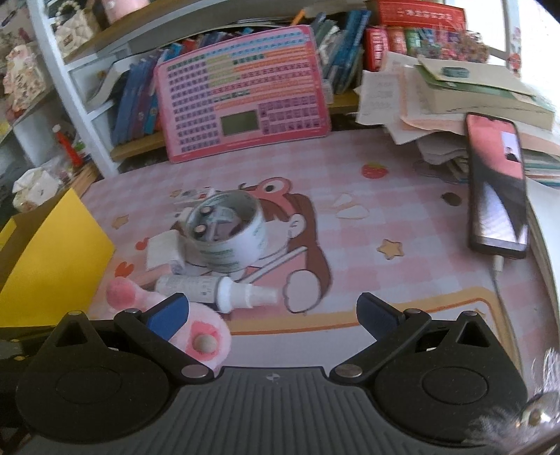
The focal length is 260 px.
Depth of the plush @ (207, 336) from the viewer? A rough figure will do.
Around 16 cm.

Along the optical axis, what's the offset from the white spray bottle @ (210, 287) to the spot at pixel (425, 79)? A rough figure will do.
Around 4 cm.

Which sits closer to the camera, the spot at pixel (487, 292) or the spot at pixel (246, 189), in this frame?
The spot at pixel (487, 292).

